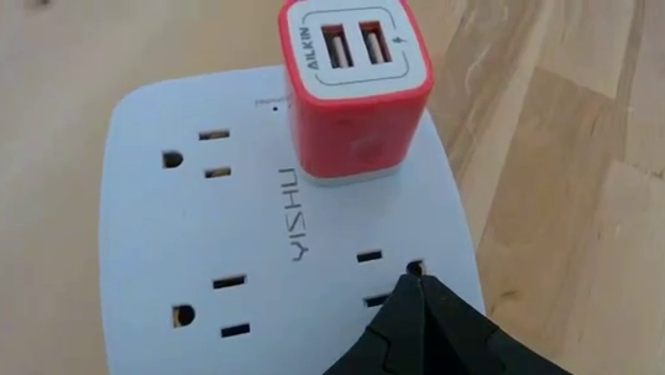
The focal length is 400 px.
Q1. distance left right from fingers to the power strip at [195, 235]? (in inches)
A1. Left 2.4 in

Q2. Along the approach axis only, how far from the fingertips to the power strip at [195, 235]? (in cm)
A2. ~0.6 cm

